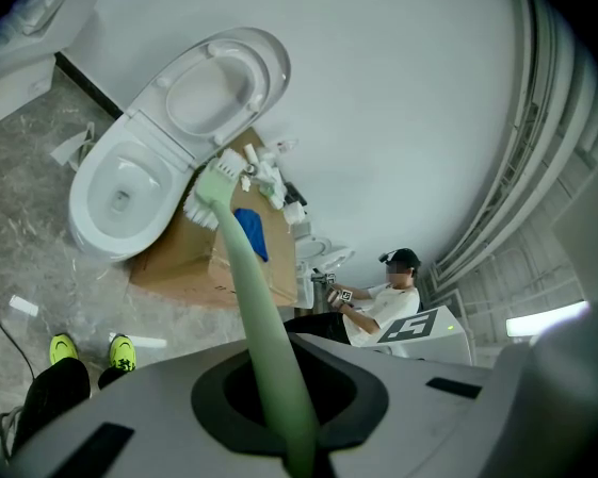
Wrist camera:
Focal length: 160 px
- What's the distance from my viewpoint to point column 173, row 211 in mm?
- roughly 566 millimetres
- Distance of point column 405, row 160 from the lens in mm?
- roughly 968 millimetres
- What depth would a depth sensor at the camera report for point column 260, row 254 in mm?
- roughly 737 millimetres
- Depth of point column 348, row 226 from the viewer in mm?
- roughly 1603 millimetres
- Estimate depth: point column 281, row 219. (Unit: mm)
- roughly 1052 millimetres
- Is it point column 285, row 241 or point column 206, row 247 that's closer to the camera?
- point column 206, row 247
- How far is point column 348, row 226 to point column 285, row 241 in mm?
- roughly 816 millimetres
